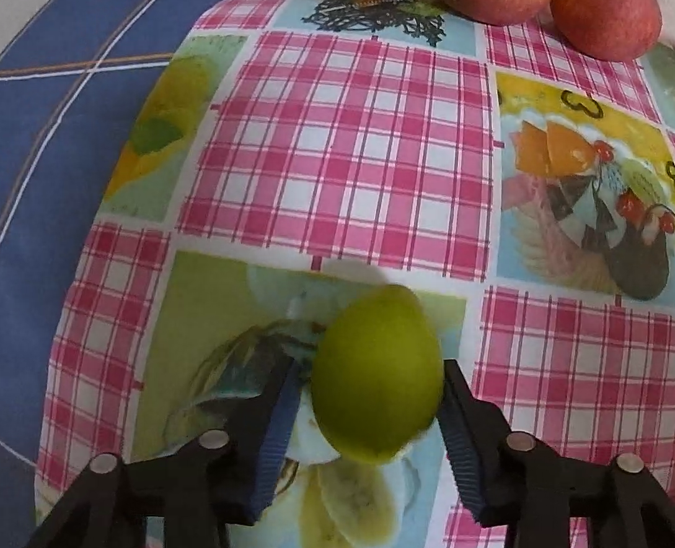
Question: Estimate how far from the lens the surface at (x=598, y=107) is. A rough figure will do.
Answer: approx. 159 millimetres

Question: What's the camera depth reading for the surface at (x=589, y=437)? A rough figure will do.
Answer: approx. 114 millimetres

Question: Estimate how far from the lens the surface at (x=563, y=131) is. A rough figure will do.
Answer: approx. 152 millimetres

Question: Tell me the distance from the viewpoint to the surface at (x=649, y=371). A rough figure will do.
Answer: approx. 118 millimetres

